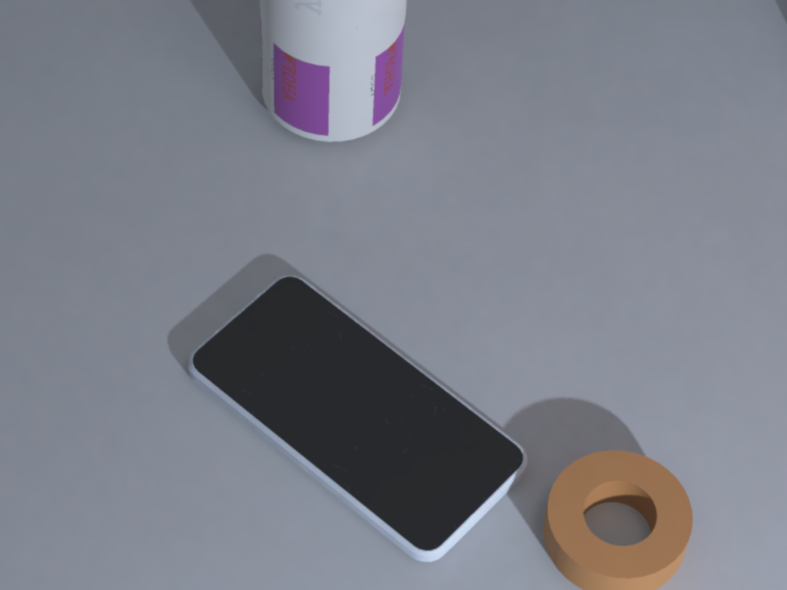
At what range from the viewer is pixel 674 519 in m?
0.942

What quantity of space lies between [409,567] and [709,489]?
14.0 cm

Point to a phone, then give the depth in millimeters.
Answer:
[358,417], 978 millimeters

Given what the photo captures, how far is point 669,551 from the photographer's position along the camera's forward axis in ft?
3.060

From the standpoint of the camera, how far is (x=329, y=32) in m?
1.003

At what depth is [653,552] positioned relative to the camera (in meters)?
0.932

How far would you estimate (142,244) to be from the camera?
3.404 ft

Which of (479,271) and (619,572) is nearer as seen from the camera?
(619,572)

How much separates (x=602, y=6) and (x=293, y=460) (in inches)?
12.46

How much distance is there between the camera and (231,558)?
94.4 centimetres

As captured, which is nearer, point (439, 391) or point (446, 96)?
point (439, 391)

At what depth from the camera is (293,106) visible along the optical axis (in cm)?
105.5

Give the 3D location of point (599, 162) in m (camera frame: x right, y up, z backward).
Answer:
(0.102, 0.065, -1.076)

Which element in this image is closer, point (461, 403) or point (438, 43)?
point (461, 403)

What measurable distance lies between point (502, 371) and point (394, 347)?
2.01 inches

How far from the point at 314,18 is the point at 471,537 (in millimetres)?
247

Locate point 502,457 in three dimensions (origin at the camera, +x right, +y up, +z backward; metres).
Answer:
(0.049, -0.072, -0.969)

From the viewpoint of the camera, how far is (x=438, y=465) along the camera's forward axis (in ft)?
3.167
